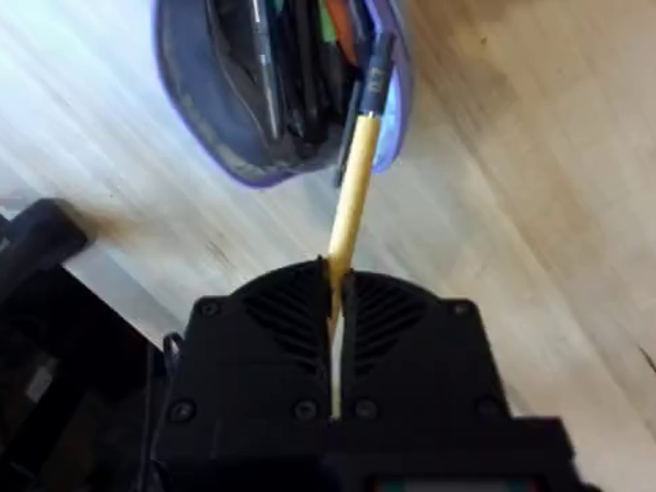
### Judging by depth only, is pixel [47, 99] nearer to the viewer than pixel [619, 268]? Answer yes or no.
Yes.

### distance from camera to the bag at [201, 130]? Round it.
10 inches.

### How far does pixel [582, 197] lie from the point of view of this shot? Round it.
14 inches.

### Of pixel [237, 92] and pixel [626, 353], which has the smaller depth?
Pixel [237, 92].

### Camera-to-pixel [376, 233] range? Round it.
15 inches.

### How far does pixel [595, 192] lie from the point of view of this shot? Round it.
14 inches.

